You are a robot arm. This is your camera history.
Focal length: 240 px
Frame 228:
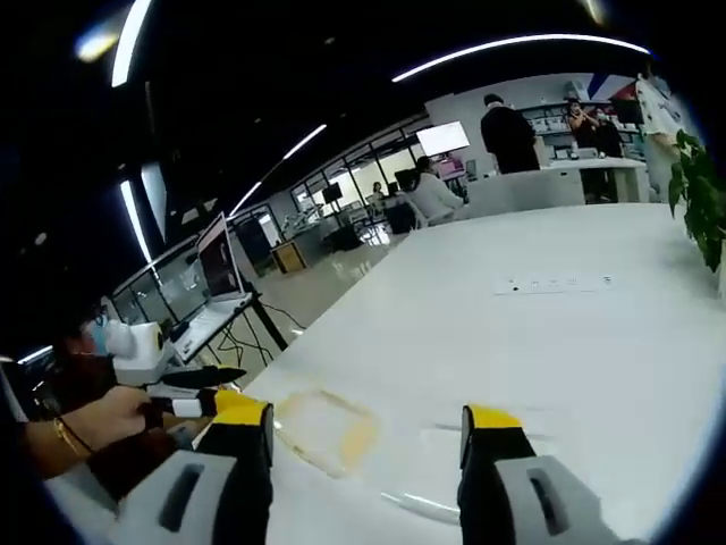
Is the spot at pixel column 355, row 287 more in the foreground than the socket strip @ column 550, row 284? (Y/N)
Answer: N
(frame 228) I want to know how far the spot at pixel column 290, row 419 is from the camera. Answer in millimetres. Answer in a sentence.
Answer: Along the camera's viewing axis, the spot at pixel column 290, row 419 is 342 millimetres out.
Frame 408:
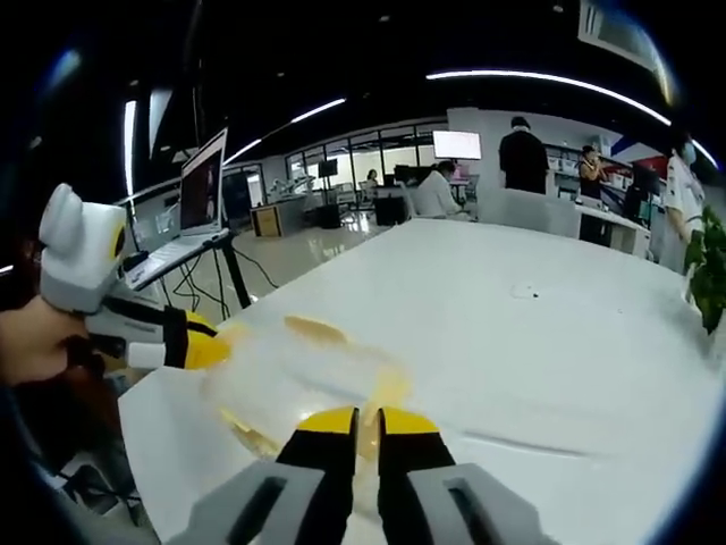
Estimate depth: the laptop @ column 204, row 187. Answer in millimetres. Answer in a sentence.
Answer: The depth of the laptop @ column 204, row 187 is 439 millimetres.
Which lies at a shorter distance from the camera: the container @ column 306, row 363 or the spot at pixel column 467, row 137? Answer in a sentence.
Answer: Depth-wise, of the container @ column 306, row 363 and the spot at pixel column 467, row 137, the nearer is the container @ column 306, row 363.
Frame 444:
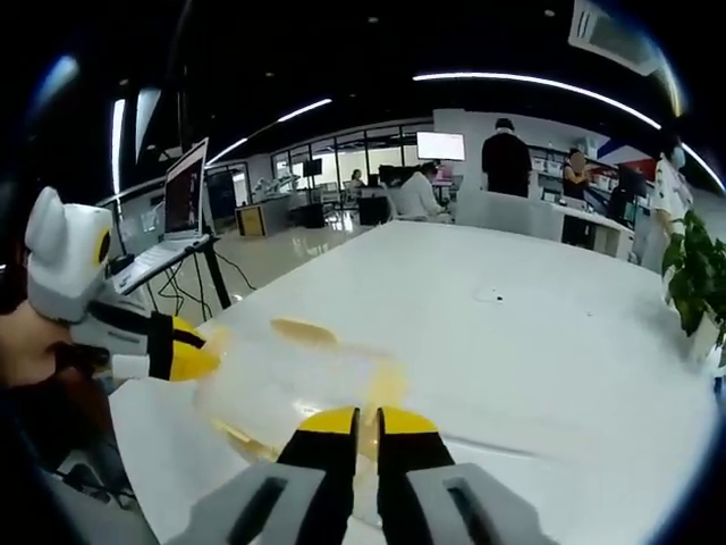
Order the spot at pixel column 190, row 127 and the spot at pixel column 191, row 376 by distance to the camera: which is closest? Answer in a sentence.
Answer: The nearer to the camera, of the spot at pixel column 190, row 127 and the spot at pixel column 191, row 376, is the spot at pixel column 191, row 376.
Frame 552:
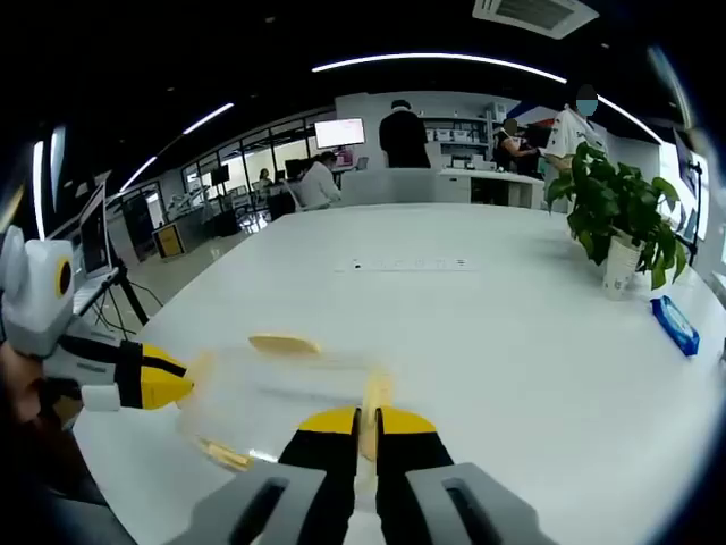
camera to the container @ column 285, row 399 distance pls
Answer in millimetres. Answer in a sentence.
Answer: Measured from the camera, the container @ column 285, row 399 is 229 millimetres away.
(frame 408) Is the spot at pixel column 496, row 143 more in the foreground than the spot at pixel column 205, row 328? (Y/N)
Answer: N
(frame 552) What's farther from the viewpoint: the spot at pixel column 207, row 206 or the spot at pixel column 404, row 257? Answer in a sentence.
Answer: From the camera's viewpoint, the farther of the spot at pixel column 207, row 206 and the spot at pixel column 404, row 257 is the spot at pixel column 207, row 206.
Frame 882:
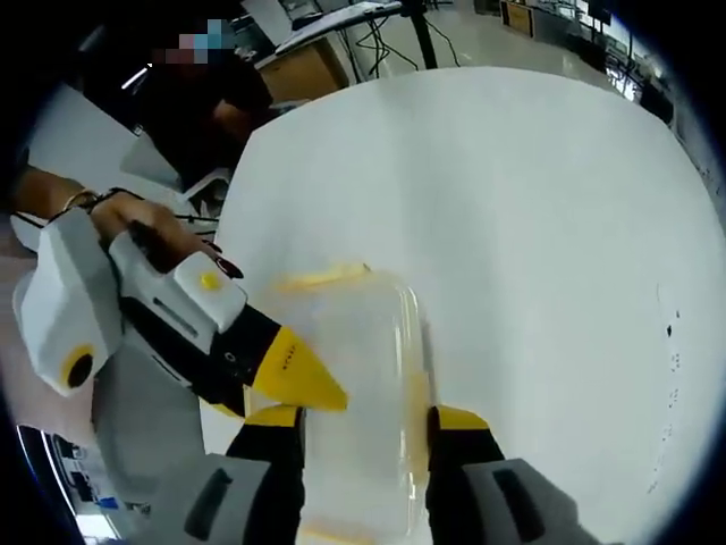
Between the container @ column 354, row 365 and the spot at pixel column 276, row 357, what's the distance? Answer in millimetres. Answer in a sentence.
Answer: distance from the container @ column 354, row 365 to the spot at pixel column 276, row 357 is roughly 115 millimetres
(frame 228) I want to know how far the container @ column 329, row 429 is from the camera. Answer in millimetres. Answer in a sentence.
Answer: The container @ column 329, row 429 appears at a camera distance of 300 millimetres.
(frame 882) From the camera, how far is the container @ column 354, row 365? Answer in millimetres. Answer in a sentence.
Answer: Relative to the camera, the container @ column 354, row 365 sits at a depth of 191 millimetres.
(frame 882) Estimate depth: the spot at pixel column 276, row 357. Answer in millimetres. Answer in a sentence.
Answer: The spot at pixel column 276, row 357 lies at roughly 84 millimetres from the camera.
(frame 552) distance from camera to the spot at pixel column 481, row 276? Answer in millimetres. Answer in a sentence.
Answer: The camera is separated from the spot at pixel column 481, row 276 by 405 millimetres.
